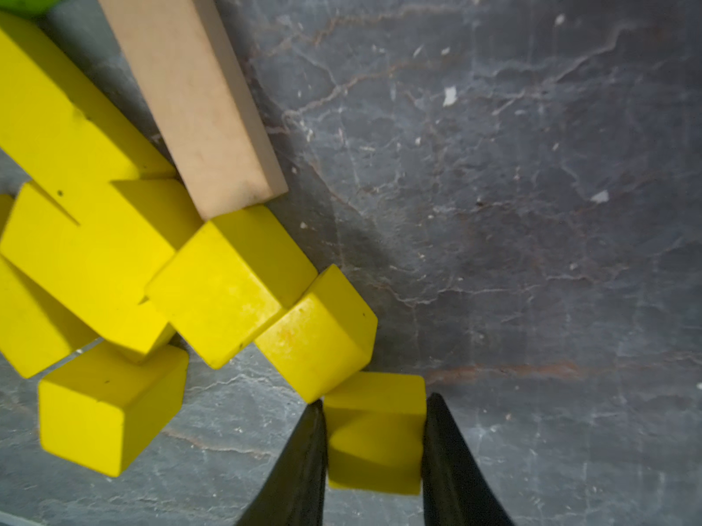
Prompt: Distance of the tan bar at [197, 100] from the lens?
A) 1.9 cm
B) 8.3 cm
C) 17.2 cm
D) 4.0 cm
Response: B

Prompt: Estimate depth: the small yellow cube at [374, 437].
A) 18.5 cm
B) 8.6 cm
Response: B

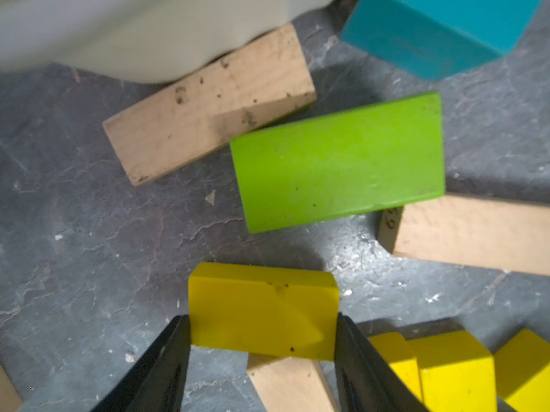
Prompt: Distance of the tan block at [287, 381] from the lens?
A) 10.2 cm
B) 2.4 cm
C) 21.0 cm
D) 5.0 cm
Response: A

Prompt: Estimate depth: the yellow brick at [263, 303].
A) 18.6 cm
B) 8.7 cm
Response: B

